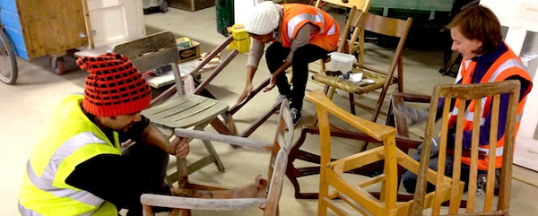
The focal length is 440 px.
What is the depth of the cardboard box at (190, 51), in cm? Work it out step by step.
Edge pixels: (191, 40), (191, 60)
Actual size ≈ 17.6 cm
Apparent size = 60 − 40 = 20 px
Distance = focal length × actual size / apparent size = 440 × 17.6 / 20 = 387.2 cm
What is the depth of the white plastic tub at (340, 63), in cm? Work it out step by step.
Edge pixels: (325, 63), (352, 68)
Actual size ≈ 19.3 cm
Apparent size = √((352 − 325)² + (68 − 63)²) = 27 px
Distance = focal length × actual size / apparent size = 440 × 19.3 / 27 = 314.5 cm
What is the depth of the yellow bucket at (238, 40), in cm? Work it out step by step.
Edge pixels: (239, 23), (239, 53)
Actual size ≈ 30.0 cm
Apparent size = 53 − 23 = 30 px
Distance = focal length × actual size / apparent size = 440 × 30.0 / 30 = 440.0 cm
